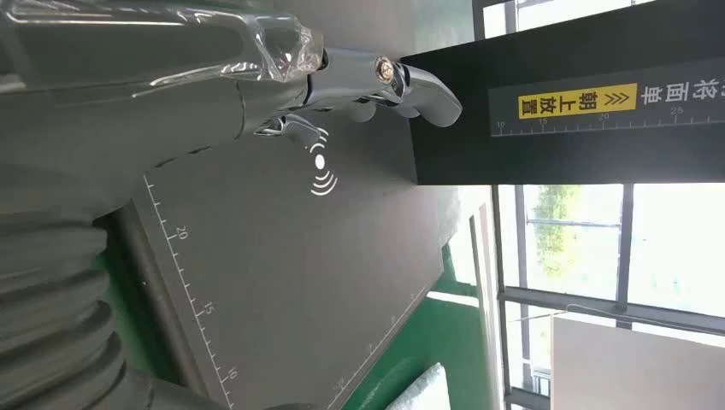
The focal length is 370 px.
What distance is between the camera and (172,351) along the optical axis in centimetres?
18.5
